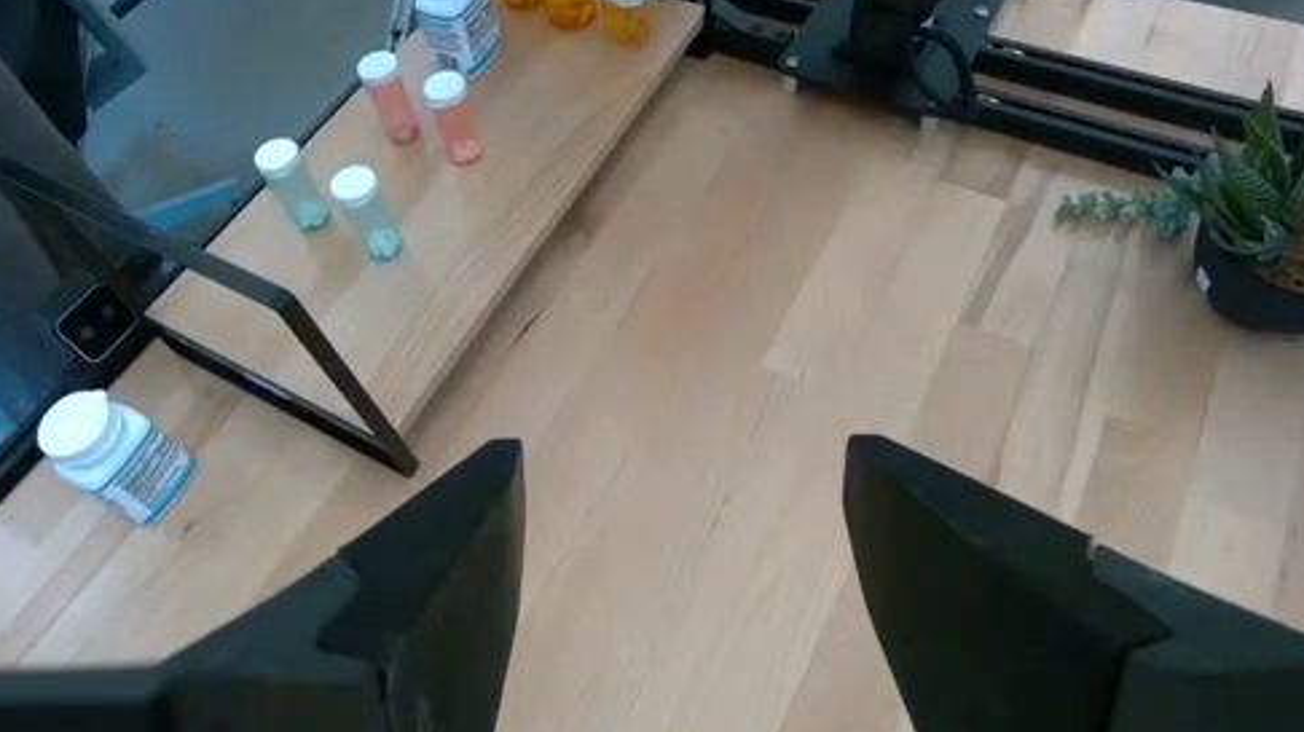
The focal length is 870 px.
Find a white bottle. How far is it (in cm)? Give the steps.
Pixel: (124, 462)
Endpoints: (46, 413), (179, 493)
Span in pixels = √((179 - 46)² + (493 - 413)²) = 155 px
Physical span ≈ 8.7 cm
Depth = focal length × physical span / span in pixels = 870 × 8.7 / 155 = 48.8 cm
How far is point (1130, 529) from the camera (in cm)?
44.9
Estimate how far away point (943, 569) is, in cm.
8.3
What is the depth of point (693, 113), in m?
0.651
